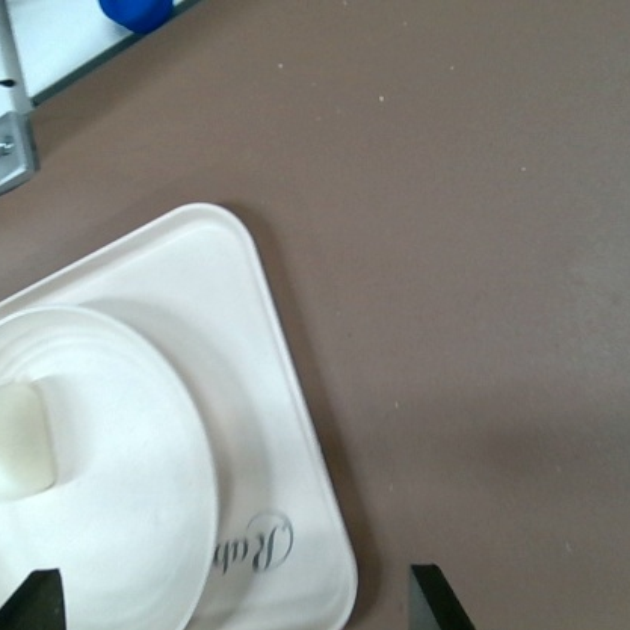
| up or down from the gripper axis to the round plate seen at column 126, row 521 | down |
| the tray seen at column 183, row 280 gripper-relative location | left 0.04 m, up 0.09 m, forward 0.15 m |
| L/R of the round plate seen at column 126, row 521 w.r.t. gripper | left |
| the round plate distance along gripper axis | 0.15 m |
